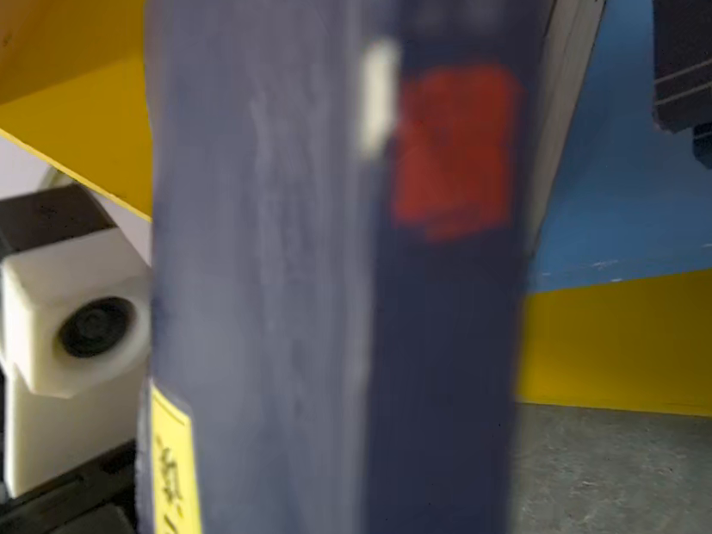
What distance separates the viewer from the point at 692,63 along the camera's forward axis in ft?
0.50

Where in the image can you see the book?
(294,237)

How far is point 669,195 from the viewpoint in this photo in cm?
21.4

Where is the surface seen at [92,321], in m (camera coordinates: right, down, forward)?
(-0.067, 0.013, 0.143)

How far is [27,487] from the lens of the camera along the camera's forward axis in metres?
0.18

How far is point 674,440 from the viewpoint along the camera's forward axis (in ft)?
1.06

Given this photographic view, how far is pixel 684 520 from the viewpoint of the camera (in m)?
0.30

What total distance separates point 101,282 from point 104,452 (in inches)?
3.03

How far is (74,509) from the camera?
0.17m

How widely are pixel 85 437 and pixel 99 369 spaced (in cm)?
4.2

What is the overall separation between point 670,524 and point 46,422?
0.30m

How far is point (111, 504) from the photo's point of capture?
16.6 cm

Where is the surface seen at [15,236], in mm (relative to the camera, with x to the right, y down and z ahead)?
(-85, -7, 139)

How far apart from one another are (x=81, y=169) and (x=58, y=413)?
0.816 ft

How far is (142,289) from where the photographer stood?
14.7 centimetres
